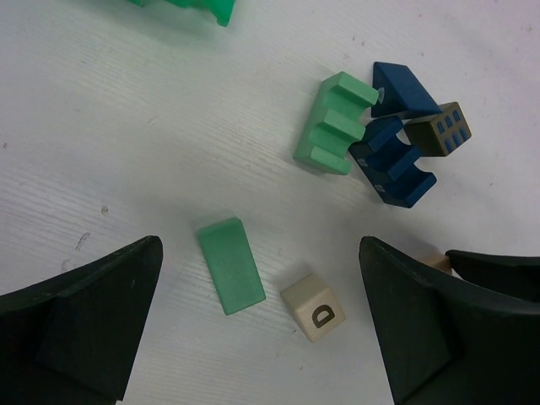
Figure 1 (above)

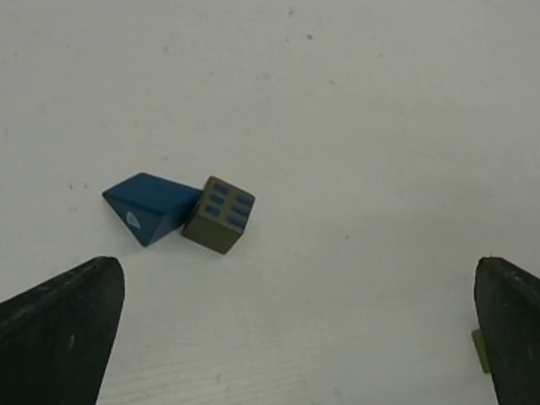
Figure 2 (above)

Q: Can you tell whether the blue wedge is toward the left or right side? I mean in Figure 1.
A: right
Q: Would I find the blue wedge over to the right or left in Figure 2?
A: left
